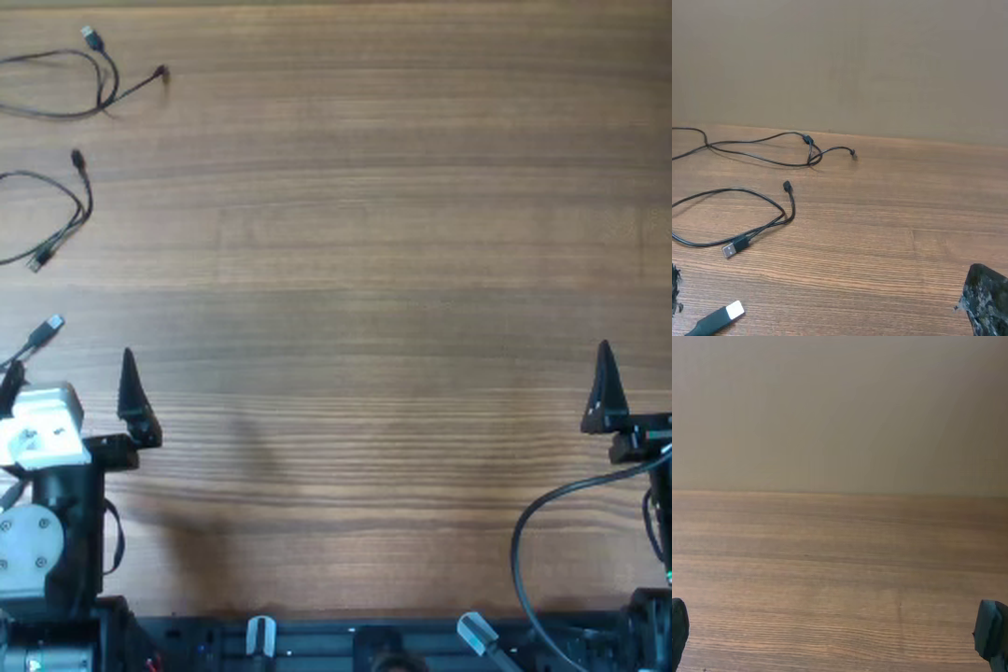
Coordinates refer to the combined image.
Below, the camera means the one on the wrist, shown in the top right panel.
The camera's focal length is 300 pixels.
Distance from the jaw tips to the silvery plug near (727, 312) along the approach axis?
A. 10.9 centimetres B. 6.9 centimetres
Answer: A
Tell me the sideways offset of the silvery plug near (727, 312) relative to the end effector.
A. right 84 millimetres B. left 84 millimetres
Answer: B
